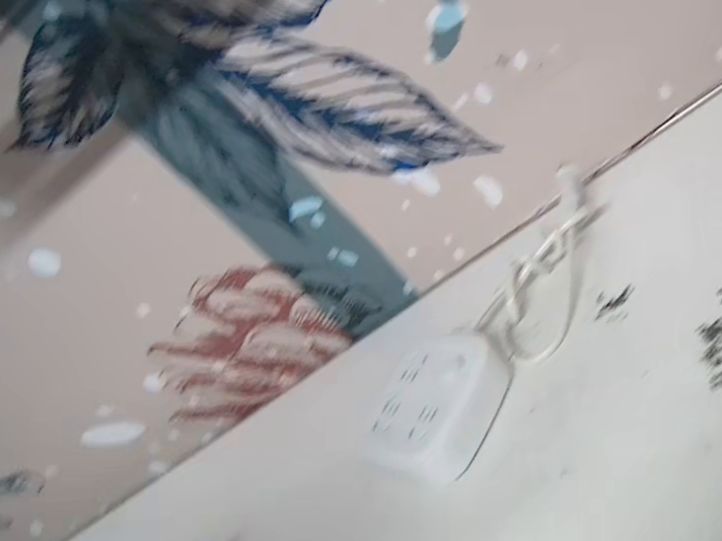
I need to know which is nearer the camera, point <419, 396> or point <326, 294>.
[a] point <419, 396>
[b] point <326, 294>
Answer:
[a]
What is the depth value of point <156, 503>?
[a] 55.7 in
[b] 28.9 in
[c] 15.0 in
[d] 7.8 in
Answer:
[b]
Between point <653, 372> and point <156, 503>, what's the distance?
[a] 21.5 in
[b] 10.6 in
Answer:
[a]
